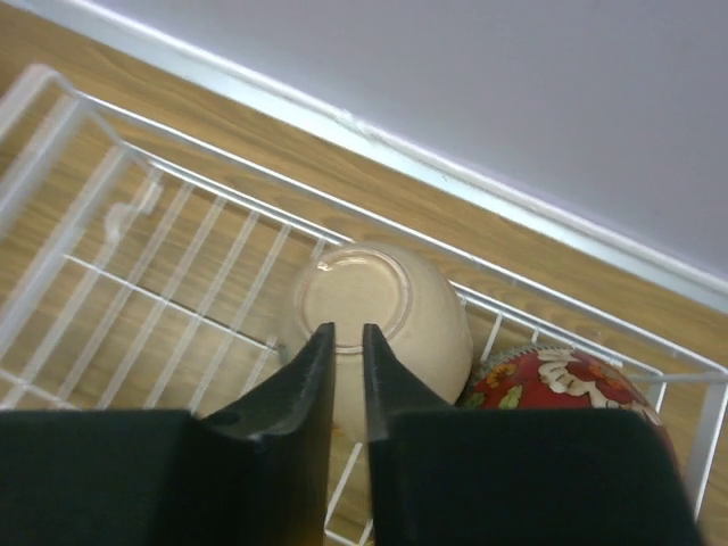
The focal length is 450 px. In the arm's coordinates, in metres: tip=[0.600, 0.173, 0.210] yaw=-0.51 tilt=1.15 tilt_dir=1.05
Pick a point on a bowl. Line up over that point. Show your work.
Bowl: pixel (360, 283)
Where the gripper would land: (350, 353)
Error right in the image ≈ 0.005 m
Error up in the image ≈ 0.035 m
Image right, in the arm's axes = (cos(yaw), sin(yaw)) = (cos(-0.51), sin(-0.51)) = (0.873, -0.488)
Image up, in the arm's axes = (-sin(yaw), cos(yaw)) = (0.488, 0.873)
Move = error right * image right + error up * image up = 0.005 * (0.873, -0.488) + 0.035 * (0.488, 0.873) = (0.021, 0.028) m
Goal = tip + move = (0.600, 0.173) + (0.021, 0.028) = (0.621, 0.201) m
Length of the move = sqrt(0.021^2 + 0.028^2) = 0.035 m
Lined up already (within 0.02 m)? 0.035 >= 0.02, so no
